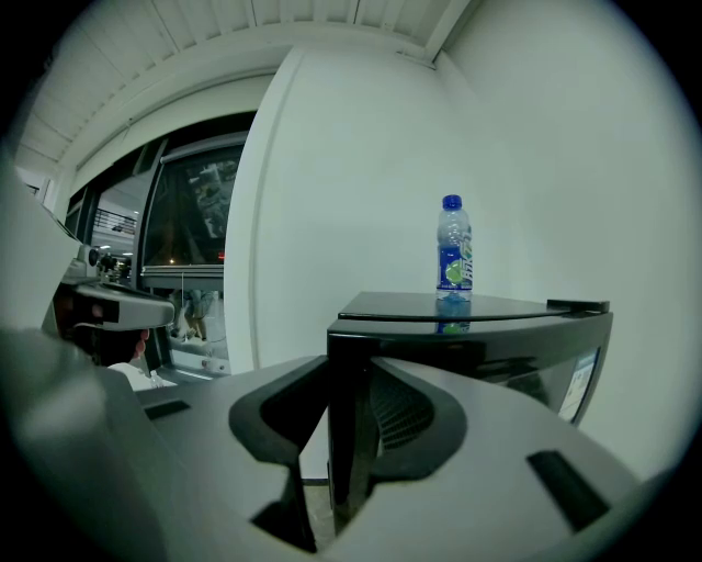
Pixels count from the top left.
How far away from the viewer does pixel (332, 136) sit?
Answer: 51.2 centimetres
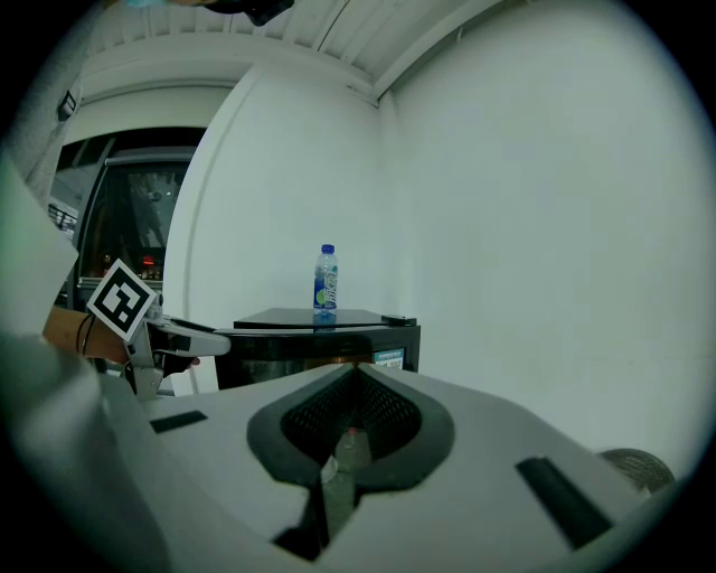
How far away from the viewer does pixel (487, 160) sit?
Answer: 47.9 centimetres
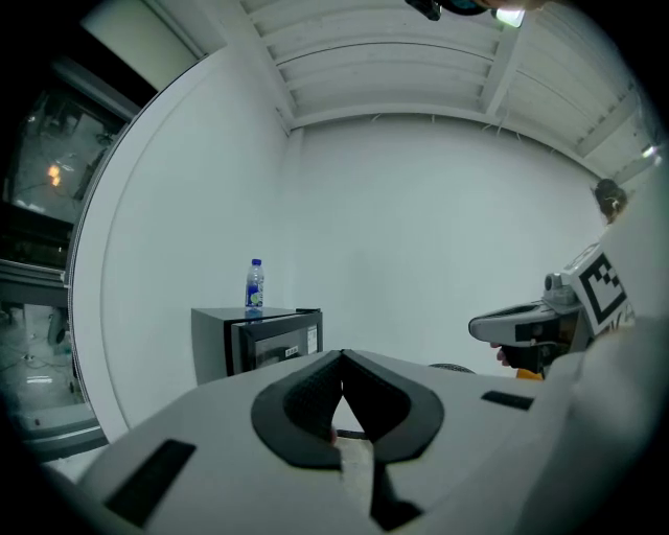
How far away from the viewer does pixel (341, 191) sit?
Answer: 109.8 centimetres
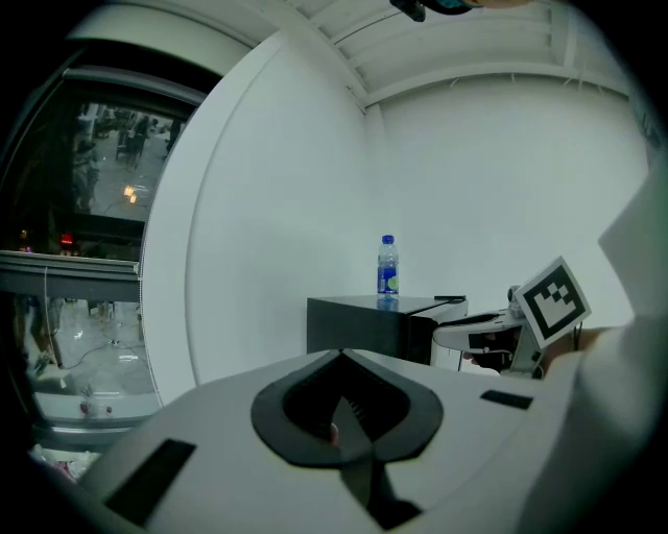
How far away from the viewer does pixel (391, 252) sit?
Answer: 48.2 centimetres
